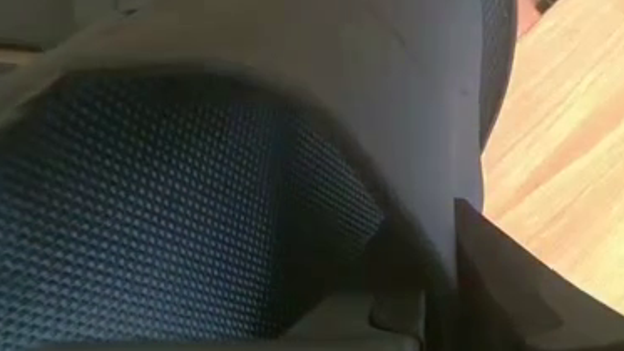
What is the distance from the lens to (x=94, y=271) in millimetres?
99

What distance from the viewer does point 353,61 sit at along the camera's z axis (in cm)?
9.0

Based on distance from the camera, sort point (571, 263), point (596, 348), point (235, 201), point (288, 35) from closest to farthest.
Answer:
point (596, 348), point (288, 35), point (235, 201), point (571, 263)

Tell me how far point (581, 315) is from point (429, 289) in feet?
0.06

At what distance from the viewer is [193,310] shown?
113mm

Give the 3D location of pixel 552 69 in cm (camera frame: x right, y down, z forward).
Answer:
(11.6, -5.1, 24.7)

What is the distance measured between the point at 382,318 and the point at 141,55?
5.1 cm

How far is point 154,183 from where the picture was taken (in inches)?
3.97

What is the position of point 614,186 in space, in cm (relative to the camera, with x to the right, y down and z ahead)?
(14.4, 0.6, 24.2)

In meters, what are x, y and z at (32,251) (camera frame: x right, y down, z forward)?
(-0.043, 0.012, 0.093)

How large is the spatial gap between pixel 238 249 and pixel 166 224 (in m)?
0.02

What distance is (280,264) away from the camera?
0.408 feet

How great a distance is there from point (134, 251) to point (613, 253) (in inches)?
8.68

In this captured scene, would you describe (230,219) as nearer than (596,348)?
No

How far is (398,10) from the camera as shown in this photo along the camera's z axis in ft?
0.35

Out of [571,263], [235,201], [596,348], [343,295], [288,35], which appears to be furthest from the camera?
[571,263]

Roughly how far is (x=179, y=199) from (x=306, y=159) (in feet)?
0.09

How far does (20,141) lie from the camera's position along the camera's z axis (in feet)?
0.28

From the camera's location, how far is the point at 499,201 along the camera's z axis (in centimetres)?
24.1

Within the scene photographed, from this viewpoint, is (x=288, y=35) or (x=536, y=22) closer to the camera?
(x=288, y=35)

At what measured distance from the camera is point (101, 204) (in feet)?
0.32

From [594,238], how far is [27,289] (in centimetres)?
22.9
